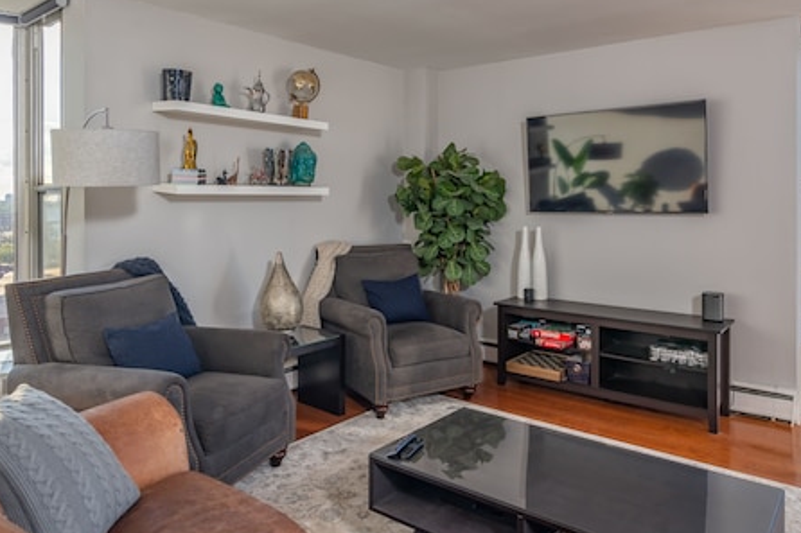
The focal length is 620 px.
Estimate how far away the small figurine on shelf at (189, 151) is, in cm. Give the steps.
Opposite edges: (190, 127), (189, 169)
True span ≈ 25.0 cm
Span in pixels = √((190 - 189)² + (169 - 127)²) = 42 px
Distance = focal length · true span / span in pixels = 620 · 25.0 / 42 = 369.0 cm
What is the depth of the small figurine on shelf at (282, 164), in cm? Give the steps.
Opposite edges: (282, 148), (281, 185)
True span ≈ 25.2 cm
Span in pixels = √((282 - 281)² + (185 - 148)²) = 37 px
Distance = focal length · true span / span in pixels = 620 · 25.2 / 37 = 422.3 cm
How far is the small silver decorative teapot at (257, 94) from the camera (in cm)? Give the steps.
Opposite edges: (257, 72), (264, 112)
True span ≈ 26.3 cm
Span in pixels = √((264 - 257)² + (112 - 72)²) = 41 px
Distance = focal length · true span / span in pixels = 620 · 26.3 / 41 = 397.7 cm
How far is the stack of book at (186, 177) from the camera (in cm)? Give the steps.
Opposite edges: (169, 175), (206, 177)
True span ≈ 21.7 cm
Span in pixels = √((206 - 169)² + (177 - 175)²) = 37 px
Distance = focal length · true span / span in pixels = 620 · 21.7 / 37 = 363.6 cm
